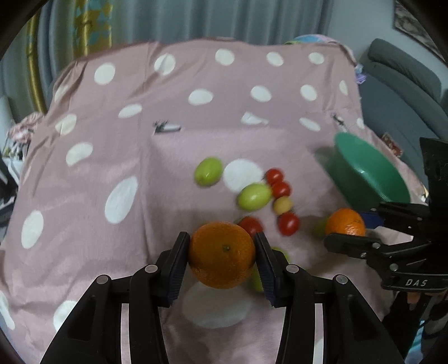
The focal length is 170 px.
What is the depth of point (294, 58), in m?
0.491
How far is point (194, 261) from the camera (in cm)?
9.7
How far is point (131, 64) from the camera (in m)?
0.355
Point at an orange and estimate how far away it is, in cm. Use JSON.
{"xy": [222, 255], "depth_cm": 9.2}
